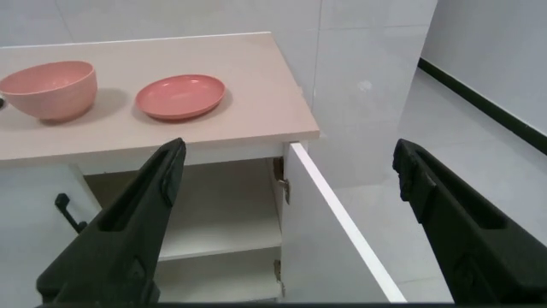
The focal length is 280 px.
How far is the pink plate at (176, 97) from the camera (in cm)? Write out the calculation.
Real size ≈ 16.3 cm
Edges: (137, 104), (224, 90)
Size in the image = √((224 - 137)² + (104 - 90)²) = 88 px
Distance from the camera = focal length × real size / size in the image = 280 × 16.3 / 88 = 51.9 cm
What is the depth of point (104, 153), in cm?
42.8
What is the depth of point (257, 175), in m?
0.881
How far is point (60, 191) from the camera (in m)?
0.479
